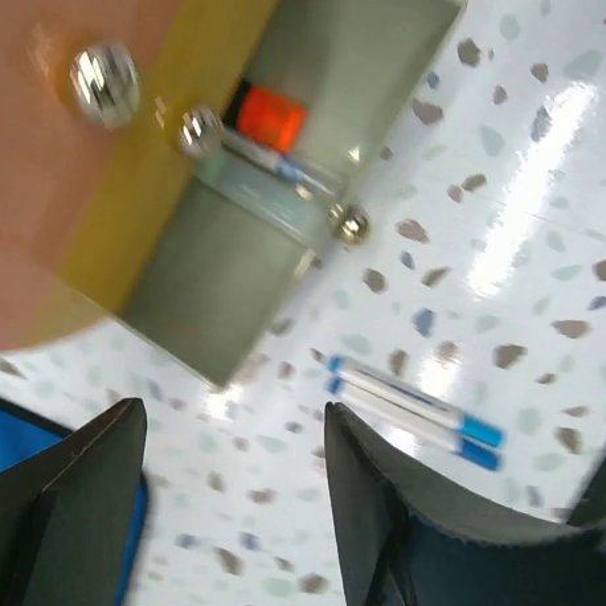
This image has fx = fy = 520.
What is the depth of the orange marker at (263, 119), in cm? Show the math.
True size ≈ 2.9 cm
Edges: (254, 139), (277, 93)
Apparent size = √((277 - 254)² + (139 - 93)²) = 51 px
Depth = focal length × true size / apparent size = 520 × 2.9 / 51 = 29.6 cm
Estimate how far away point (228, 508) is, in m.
0.394
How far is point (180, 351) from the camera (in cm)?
27.8
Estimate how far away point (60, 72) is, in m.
0.127
